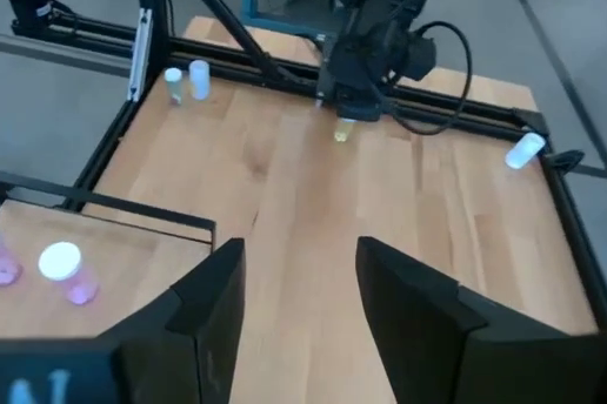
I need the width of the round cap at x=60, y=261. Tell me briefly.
Measured across, the round cap at x=60, y=261 comes to 27 mm.
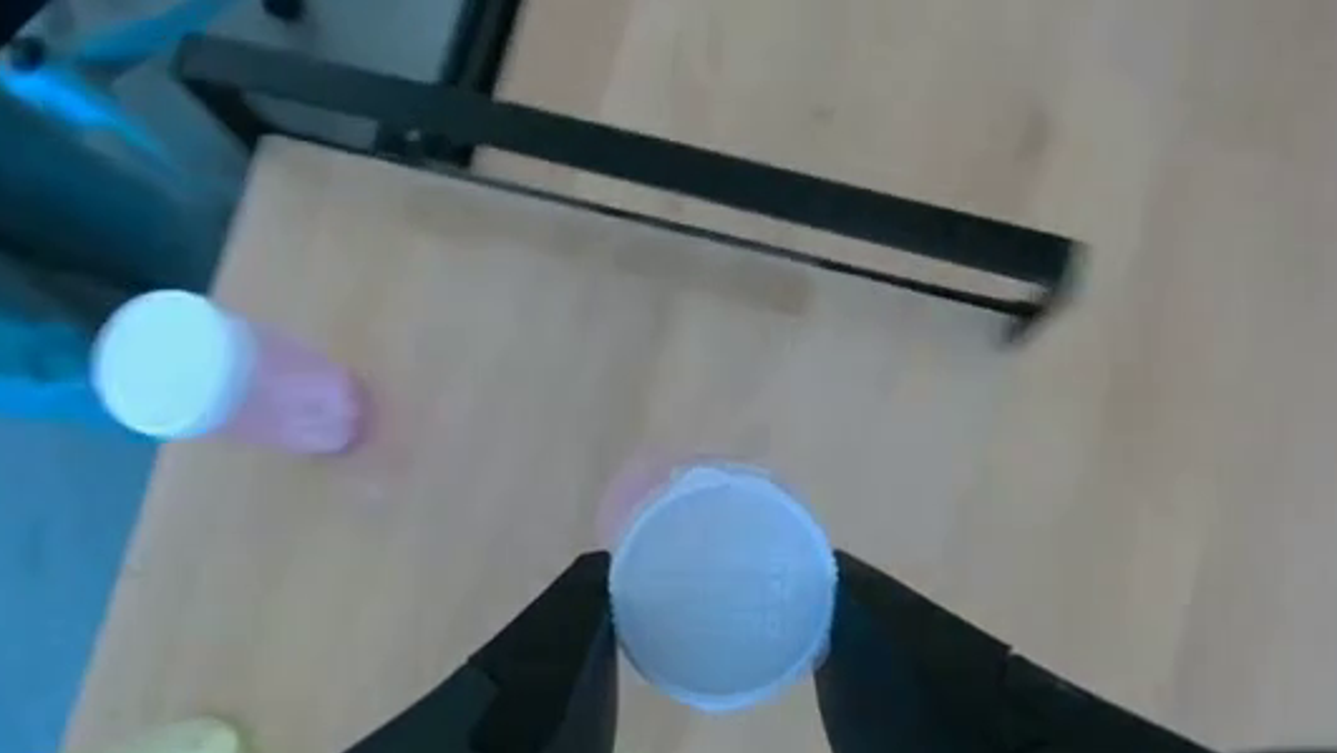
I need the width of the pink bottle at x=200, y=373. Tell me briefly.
Measured across, the pink bottle at x=200, y=373 comes to 23 mm.
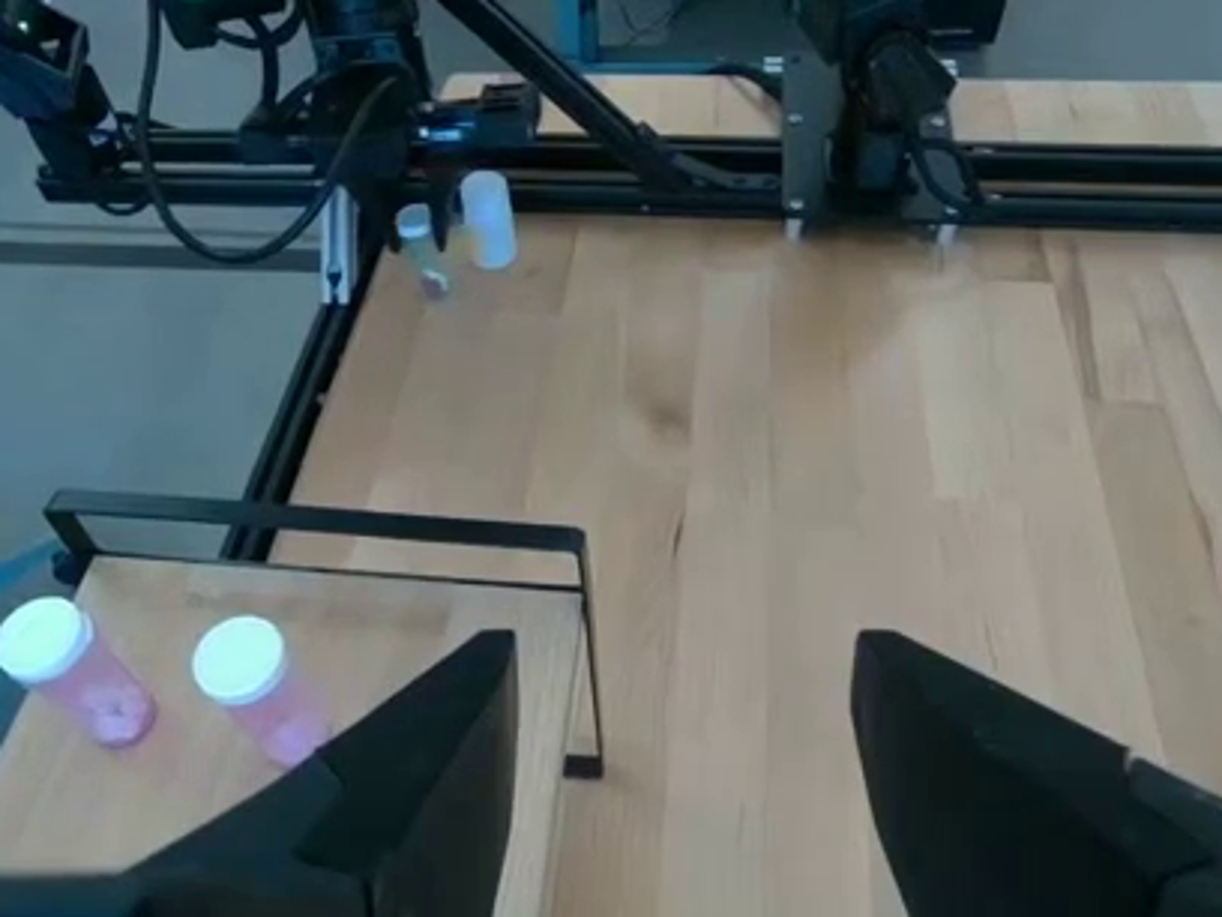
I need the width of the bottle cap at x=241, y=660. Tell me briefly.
Measured across, the bottle cap at x=241, y=660 comes to 27 mm.
